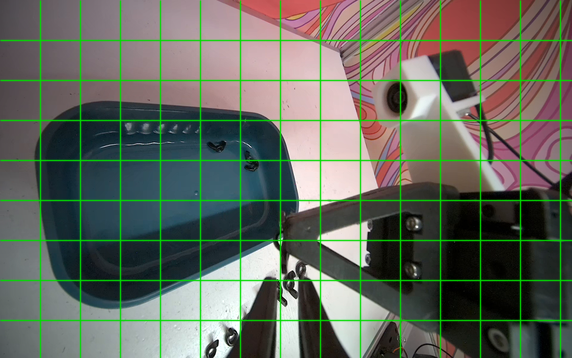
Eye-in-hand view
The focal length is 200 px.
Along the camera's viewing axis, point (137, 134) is 0.221m out.
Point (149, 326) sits 0.209m from the camera.
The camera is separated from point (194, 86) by 0.297m.
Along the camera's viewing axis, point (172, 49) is 0.288m out.
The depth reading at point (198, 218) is 0.260m.
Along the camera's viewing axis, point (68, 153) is 0.177m out.
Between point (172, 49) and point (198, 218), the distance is 0.229m.
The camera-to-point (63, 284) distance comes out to 0.137m.
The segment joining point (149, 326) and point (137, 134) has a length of 0.192m.
